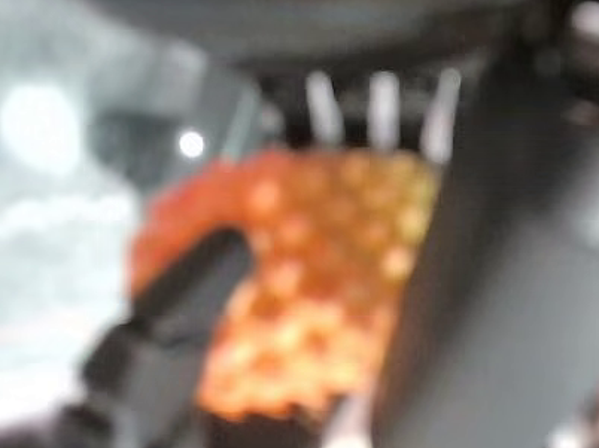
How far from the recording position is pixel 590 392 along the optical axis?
59 mm

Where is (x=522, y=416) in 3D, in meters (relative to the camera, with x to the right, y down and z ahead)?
(0.034, 0.030, 0.065)

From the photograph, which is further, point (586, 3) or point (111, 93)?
point (111, 93)

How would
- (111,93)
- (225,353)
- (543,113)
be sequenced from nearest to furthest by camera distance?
(543,113) → (225,353) → (111,93)

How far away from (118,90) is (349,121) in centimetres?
63.7

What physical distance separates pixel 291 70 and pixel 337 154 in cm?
8.4

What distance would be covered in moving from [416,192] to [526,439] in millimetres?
96

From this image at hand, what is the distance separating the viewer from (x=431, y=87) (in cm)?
11.1

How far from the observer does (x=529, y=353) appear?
0.184ft

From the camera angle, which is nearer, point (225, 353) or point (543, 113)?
point (543, 113)

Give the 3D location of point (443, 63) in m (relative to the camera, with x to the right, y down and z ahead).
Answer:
(0.023, -0.026, 0.069)

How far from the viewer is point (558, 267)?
46mm

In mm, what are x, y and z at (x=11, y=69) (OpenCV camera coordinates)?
(-354, -196, 650)

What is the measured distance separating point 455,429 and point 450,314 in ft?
0.086

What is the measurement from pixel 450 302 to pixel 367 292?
0.283 feet

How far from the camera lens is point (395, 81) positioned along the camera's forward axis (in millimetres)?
95

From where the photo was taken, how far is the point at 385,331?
0.483ft

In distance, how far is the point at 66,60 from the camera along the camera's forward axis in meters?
0.653

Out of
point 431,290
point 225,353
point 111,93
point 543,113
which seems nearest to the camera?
point 543,113

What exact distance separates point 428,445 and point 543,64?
69 mm

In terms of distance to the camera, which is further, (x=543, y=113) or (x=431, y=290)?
(x=431, y=290)

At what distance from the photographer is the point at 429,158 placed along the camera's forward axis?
0.157 m

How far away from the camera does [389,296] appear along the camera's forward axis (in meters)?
0.147
